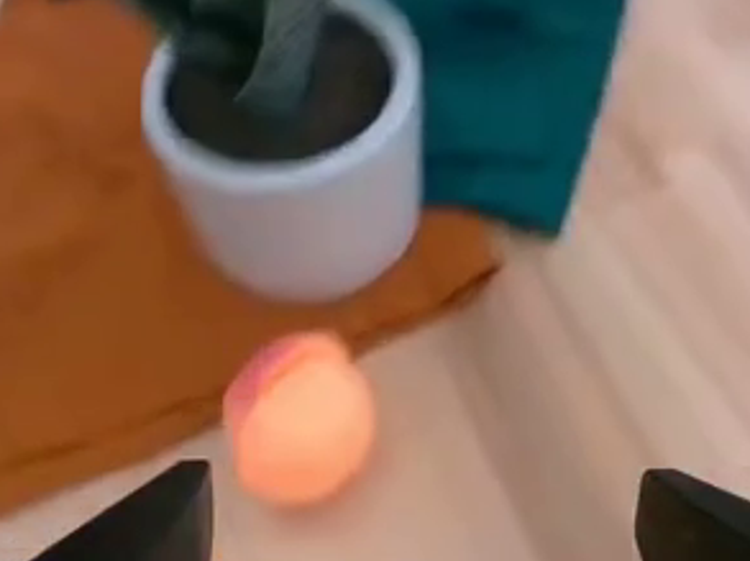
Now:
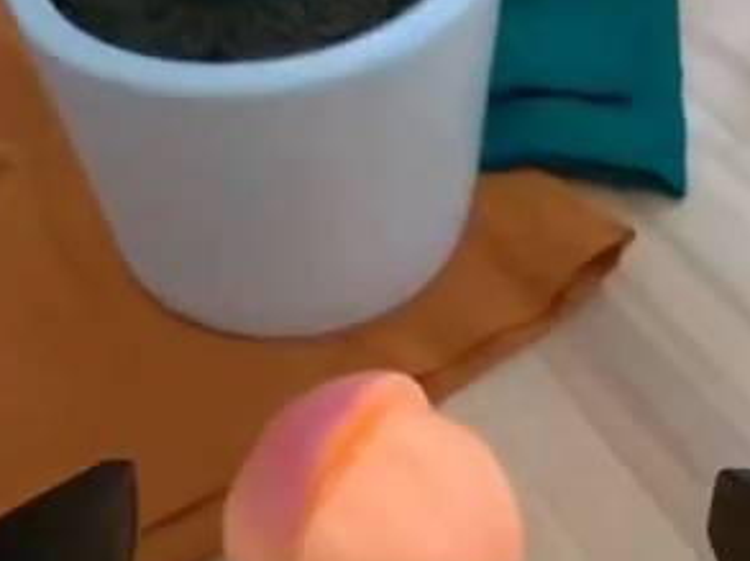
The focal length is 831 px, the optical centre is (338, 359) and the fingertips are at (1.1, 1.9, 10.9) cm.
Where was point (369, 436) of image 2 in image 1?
[295, 371]
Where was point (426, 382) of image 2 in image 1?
[356, 338]
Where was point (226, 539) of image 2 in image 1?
[223, 414]
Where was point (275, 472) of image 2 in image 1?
[248, 382]
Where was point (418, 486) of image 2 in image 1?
[312, 396]
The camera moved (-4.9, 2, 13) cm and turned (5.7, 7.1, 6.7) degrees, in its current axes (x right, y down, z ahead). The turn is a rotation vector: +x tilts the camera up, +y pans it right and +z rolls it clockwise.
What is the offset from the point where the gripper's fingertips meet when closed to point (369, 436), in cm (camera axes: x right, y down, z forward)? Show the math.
Match in image 1: (295, 371)
Lens distortion: small
Corrected for the turn = (295, 371) rotated by (-5.7, -7.1, -6.7) degrees = (197, 466)
Disparity in x = 197 − 369 = -172 px
Pixels from centre = 197 − 338 = -141 px
Depth = (focal length × move right − pixels from centre × move ahead) ÷ disparity = (831 × (-4.9) − (-141) × 13) ÷ (-172) = (-4071.9 − (-1833)) ÷ (-172) = -2238.9 ÷ (-172) = 13.0 cm
Right of the camera = (x − centre x) × depth ÷ focal length = (369 − 338) × 13.0 ÷ 831 = 0.5 cm
Down from the camera = (y − centre y) × depth ÷ focal length = (436 − 359) × 13.0 ÷ 831 = 1.2 cm
From the fingertips = (right, down, depth) − fingertips = (0.5, 1.2, 13.0) − (1.1, 1.9, 10.9) = (-0.6, -0.7, 2.1) cm
Would closing now pinch that exact spot? no
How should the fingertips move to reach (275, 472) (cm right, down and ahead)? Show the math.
Match in image 1: (248, 382)
Lens distortion: small
Corrected for the turn = (248, 382) rotated by (-5.7, -7.1, -6.7) degrees = (149, 483)
Disparity in x = 149 − 275 = -126 px
Pixels from centre = 149 − 338 = -189 px
Depth = (focal length × move right − pixels from centre × move ahead) ÷ disparity = (831 × (-4.9) − (-189) × 13) ÷ (-126) = (-4071.9 − (-2457)) ÷ (-126) = -1614.9 ÷ (-126) = 12.8 cm
Right of the camera = (x − centre x) × depth ÷ focal length = (275 − 338) × 12.8 ÷ 831 = -1.0 cm
Down from the camera = (y − centre y) × depth ÷ focal length = (472 − 359) × 12.8 ÷ 831 = 1.7 cm
From the fingertips = (right, down, depth) − fingertips = (-1.0, 1.7, 12.8) − (1.1, 1.9, 10.9) = (-2.1, -0.2, 1.9) cm
Would closing now pinch that exact spot? no
